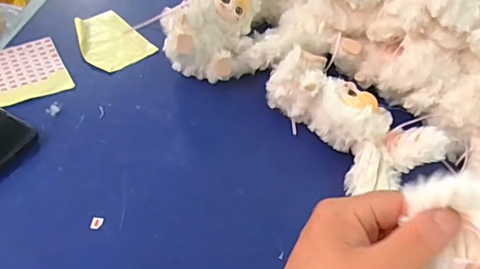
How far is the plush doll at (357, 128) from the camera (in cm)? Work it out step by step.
Edge pixels: (282, 59), (443, 159)
Real span ~ 21.9 cm
Apparent span = sqrt((443 - 282)**2 + (159 - 59)**2) = 190 px
Focal length ~ 440 px
Distance = focal length * real span / apparent span = 440 * 21.9 / 190 = 50.7 cm
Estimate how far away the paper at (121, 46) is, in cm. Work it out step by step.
Edge pixels: (84, 60), (154, 45)
Real span ~ 10.1 cm
Apparent span = sqrt((154 - 84)**2 + (60 - 45)**2) = 72 px
Distance = focal length * real span / apparent span = 440 * 10.1 / 72 = 61.7 cm
